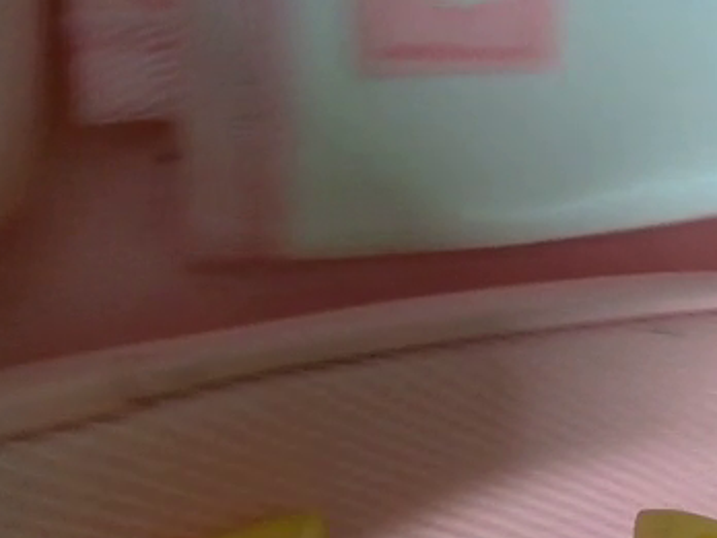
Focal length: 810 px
Please tell me the depth of pixel (240, 382) as seen from the camera.
1. 181 mm
2. 379 mm
3. 87 mm
3.
At what distance from the camera does pixel (3, 425) appear?
1. 45 mm
2. 82 mm
2.
Is distance camera to pixel (660, 19) smaller than 60 mm?
1. No
2. Yes
1.
distance camera pixel (685, 499)
1. 106 mm
2. 320 mm
3. 184 mm
4. 61 mm
1.
What's the camera's distance to pixel (382, 256)?
1. 29 mm
2. 44 mm
3. 96 mm
4. 65 mm
3.
